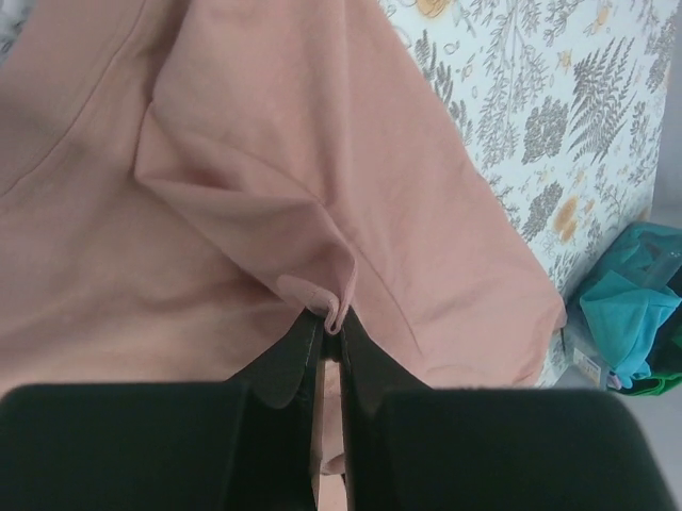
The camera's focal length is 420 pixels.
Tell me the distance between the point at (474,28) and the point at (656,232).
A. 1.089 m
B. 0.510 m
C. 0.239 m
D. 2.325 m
B. 0.510 m
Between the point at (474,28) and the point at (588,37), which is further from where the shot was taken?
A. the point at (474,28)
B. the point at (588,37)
B. the point at (588,37)
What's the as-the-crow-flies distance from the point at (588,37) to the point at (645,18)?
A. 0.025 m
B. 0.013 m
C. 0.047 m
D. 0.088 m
D. 0.088 m
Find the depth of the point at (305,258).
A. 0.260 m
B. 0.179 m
B. 0.179 m
